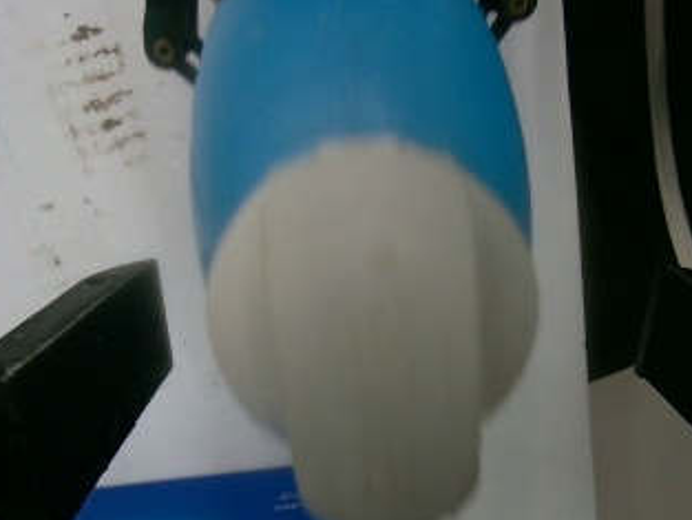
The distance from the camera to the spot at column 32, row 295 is 284 mm.
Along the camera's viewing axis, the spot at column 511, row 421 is 294 mm out.
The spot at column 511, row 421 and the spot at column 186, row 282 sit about 213 mm from each other.
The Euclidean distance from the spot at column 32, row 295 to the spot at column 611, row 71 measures 395 mm.
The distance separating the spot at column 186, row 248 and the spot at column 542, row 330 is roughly 211 mm.
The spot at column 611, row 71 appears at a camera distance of 320 mm.
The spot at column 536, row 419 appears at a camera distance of 293 mm.
